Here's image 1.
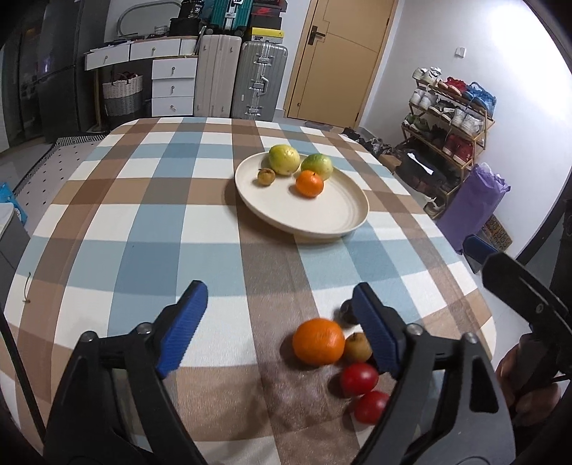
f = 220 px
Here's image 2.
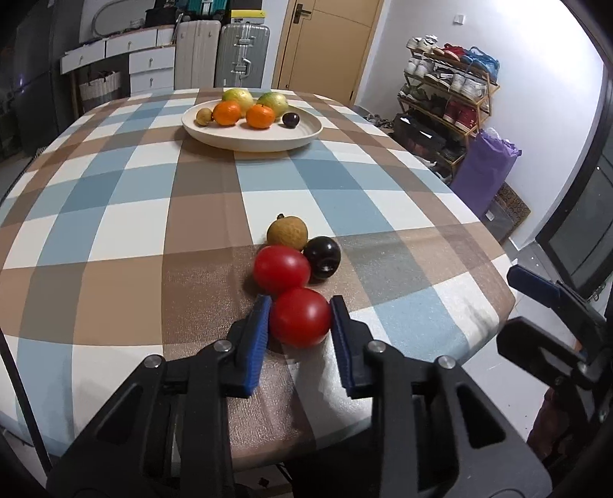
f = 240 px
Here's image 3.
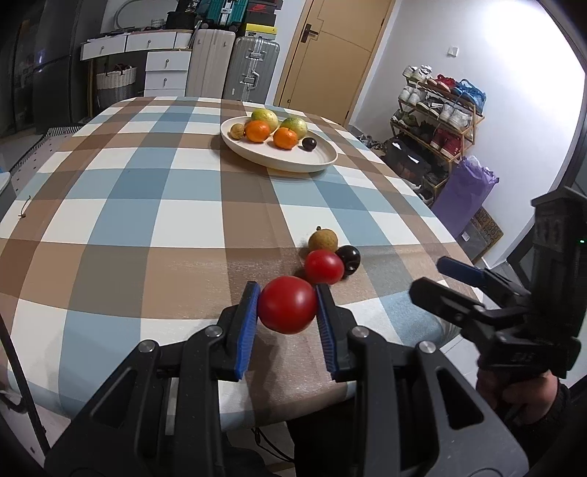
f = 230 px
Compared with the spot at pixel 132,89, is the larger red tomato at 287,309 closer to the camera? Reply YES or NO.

YES

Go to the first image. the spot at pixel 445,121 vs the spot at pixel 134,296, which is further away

the spot at pixel 445,121

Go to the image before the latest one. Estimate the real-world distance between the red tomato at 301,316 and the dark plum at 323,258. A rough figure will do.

about 2 inches

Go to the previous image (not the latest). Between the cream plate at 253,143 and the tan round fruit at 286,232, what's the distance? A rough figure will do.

about 5 inches

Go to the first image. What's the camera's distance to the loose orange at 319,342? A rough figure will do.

about 6 inches

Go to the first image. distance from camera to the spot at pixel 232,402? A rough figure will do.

about 5 inches

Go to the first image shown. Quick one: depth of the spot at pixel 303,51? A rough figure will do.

about 66 inches

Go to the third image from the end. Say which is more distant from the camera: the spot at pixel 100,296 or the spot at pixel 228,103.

the spot at pixel 228,103

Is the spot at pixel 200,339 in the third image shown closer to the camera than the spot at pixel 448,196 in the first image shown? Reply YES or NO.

YES

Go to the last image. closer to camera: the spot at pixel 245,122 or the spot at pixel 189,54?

the spot at pixel 245,122

